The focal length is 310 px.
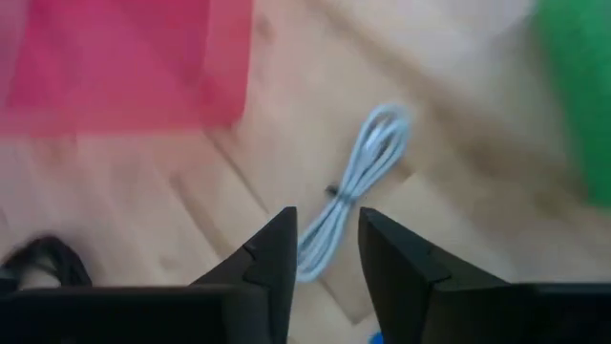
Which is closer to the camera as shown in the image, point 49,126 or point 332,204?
point 332,204

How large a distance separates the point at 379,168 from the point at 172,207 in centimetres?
14.5

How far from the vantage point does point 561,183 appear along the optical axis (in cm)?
16.9

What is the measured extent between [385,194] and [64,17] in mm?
327

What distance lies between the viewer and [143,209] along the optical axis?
22.6 centimetres

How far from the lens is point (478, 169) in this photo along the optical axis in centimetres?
18.0

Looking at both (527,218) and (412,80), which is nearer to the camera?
(527,218)

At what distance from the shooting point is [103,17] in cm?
27.4

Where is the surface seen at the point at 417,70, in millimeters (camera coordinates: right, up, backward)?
(74, 65, -200)

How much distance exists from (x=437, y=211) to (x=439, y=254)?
0.388 ft

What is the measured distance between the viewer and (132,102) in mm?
248

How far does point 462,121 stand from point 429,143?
0.024m

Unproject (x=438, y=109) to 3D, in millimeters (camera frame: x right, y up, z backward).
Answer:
(84, 38, -192)

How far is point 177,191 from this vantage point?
0.729 feet

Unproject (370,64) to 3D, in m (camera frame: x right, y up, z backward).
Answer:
(0.046, 0.071, -0.209)

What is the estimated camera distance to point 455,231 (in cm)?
17.6

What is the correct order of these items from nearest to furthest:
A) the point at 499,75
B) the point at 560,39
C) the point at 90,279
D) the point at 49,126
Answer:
the point at 560,39
the point at 499,75
the point at 90,279
the point at 49,126

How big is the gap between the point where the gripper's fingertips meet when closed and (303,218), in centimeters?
9.0

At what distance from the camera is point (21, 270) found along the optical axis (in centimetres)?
23.0

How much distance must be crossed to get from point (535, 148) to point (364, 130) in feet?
0.319

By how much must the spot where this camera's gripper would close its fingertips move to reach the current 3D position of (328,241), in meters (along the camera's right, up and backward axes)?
(0.004, -0.021, -0.068)

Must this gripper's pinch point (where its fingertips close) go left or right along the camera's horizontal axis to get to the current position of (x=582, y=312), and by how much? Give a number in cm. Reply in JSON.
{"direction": "right", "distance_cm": 2.2}

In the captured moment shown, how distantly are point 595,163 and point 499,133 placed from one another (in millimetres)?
45

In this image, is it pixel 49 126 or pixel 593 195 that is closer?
pixel 593 195

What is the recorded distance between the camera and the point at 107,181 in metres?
0.238

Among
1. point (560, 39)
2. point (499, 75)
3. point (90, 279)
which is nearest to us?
point (560, 39)

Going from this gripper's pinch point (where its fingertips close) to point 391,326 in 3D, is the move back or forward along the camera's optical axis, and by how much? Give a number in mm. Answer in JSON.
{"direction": "back", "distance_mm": 29}
